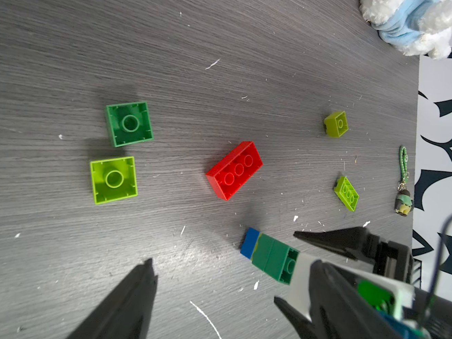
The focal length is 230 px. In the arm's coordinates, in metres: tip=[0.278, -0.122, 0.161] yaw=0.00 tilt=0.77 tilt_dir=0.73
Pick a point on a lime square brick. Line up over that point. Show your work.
Lime square brick: at (113, 172)
Spot straight below the gripper: (136, 208)
Offset right in the picture ~ -0.023 m
Offset up in the picture ~ 0.034 m
Picture right, in the arm's axes = (cos(yaw), sin(yaw)) = (cos(0.00), sin(0.00)) = (1.000, 0.000)
Picture up, in the arm's axes = (-sin(yaw), cos(yaw)) = (0.000, 1.000)
Move = offset right * picture right + offset up * picture up = -0.023 * (1.000, 0.000) + 0.034 * (0.000, 1.000) = (-0.023, 0.034) m
Target = tip + move = (0.278, -0.122) + (-0.023, 0.034) = (0.255, -0.088) m
Length of the move = sqrt((-0.023)**2 + 0.034**2) = 0.041 m
Lined up to begin with (within 0.02 m)? 0.041 >= 0.02, so no
